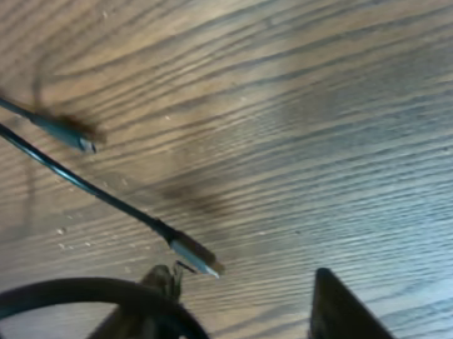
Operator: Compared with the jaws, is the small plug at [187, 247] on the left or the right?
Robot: For the small plug at [187, 247], it's left.
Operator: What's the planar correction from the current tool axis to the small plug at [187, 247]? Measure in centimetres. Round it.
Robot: It's 4 centimetres to the left and 8 centimetres down in the gripper's frame.
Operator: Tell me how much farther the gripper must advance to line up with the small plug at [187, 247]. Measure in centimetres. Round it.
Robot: It's 11 centimetres.
